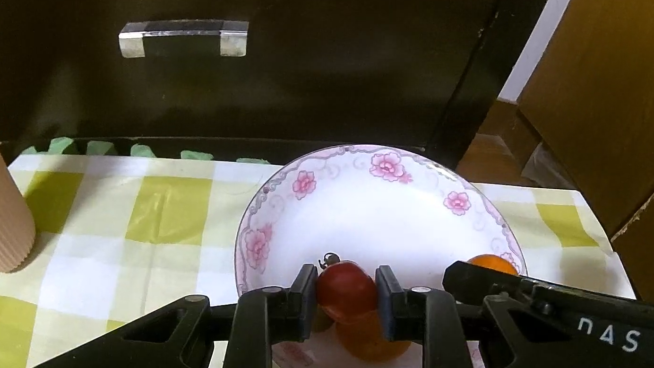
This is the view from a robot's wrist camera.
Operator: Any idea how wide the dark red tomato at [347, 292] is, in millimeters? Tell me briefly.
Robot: Just about 23 mm.
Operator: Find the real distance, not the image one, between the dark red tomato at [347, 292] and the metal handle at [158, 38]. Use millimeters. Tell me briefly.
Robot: approx 197 mm
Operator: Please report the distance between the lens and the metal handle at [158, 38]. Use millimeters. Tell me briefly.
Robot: The depth is 192 mm.
